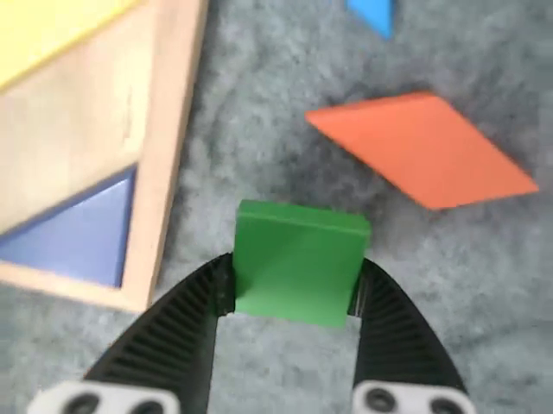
**quick one: x, y, z of the green square from the camera in millimeters? axes x right, y down, z forward.**
(4, 14, 114)

